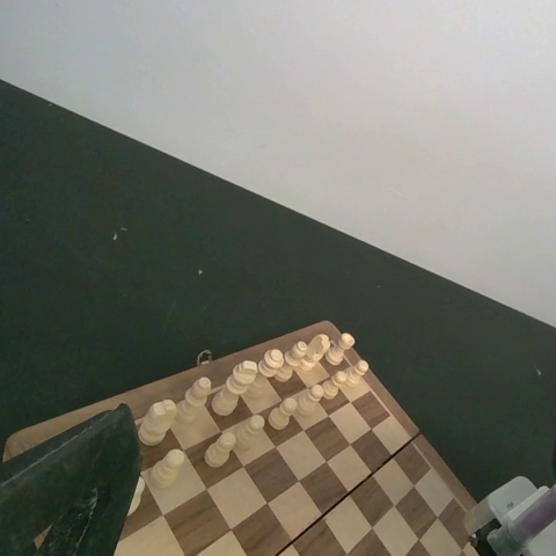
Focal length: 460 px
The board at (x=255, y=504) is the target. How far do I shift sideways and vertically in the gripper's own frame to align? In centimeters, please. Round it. left: 6 centimetres / down: 19 centimetres
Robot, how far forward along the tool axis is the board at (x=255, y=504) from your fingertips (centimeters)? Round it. 13 centimetres
